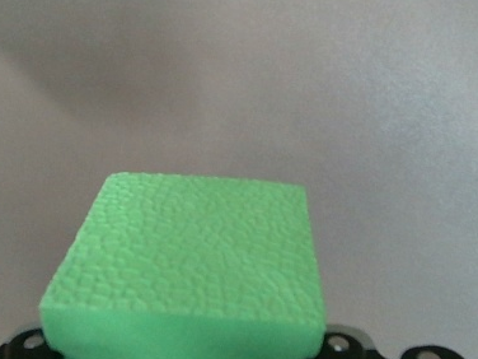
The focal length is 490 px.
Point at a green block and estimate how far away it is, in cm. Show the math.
Position in the image: (183, 302)
Opposite edges: (42, 300), (322, 297)
Size in pixels = √((322 − 42)² + (300 − 297)²) = 280 px
Physical size ≈ 6.1 cm
Depth = focal length × physical size ÷ size in pixels = 490 × 6.1 ÷ 280 = 10.7 cm
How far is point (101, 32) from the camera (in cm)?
24.3
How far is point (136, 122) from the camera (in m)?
0.26
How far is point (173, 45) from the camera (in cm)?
24.5
